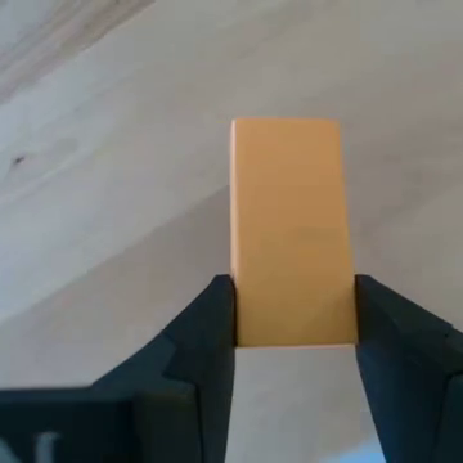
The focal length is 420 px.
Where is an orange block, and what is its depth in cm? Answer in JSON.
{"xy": [286, 219], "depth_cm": 10.4}
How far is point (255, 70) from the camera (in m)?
0.182
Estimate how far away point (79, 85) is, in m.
0.198
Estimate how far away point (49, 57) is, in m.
0.202
